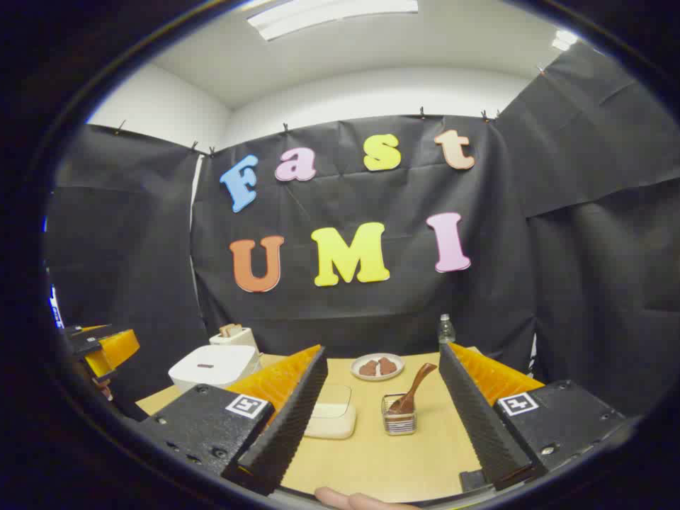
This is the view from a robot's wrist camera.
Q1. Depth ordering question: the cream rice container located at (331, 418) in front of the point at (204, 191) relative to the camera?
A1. Yes

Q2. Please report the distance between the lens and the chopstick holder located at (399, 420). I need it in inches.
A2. ~13.8 in

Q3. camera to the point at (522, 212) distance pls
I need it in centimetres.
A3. ~85.0 cm

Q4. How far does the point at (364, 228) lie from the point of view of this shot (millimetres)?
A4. ~1065 mm

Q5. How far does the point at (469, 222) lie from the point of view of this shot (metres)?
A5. ~0.916 m

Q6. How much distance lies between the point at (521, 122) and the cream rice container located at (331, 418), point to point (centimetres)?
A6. ~160.3 cm

